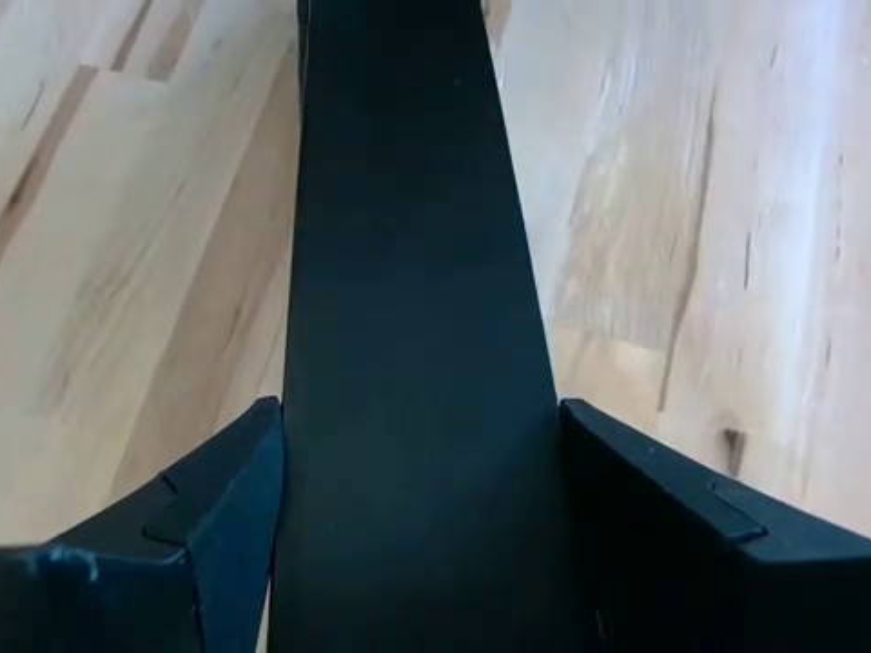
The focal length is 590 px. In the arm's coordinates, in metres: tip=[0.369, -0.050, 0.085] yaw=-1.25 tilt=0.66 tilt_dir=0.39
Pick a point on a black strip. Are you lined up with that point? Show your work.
Black strip: pixel (425, 559)
Going straight down, the gripper lands at: (425, 429)
Offset right in the image ≈ -0.002 m
Offset up in the image ≈ -0.022 m
Image right, in the arm's axes = (cos(yaw), sin(yaw)) = (cos(-1.25), sin(-1.25)) = (0.315, -0.949)
Image up, in the arm's axes = (-sin(yaw), cos(yaw)) = (0.949, 0.315)
Move = offset right × image right + offset up × image up = -0.002 × (0.315, -0.949) + (-0.022) × (0.949, 0.315) = (-0.022, -0.005) m
Goal = tip + move = (0.369, -0.050) + (-0.022, -0.005) = (0.347, -0.055) m
Length of the move = √((-0.022)² + (-0.005)²) = 0.023 m
Lined up (within 0.02 m)? 0.023 ≥ 0.02, so no
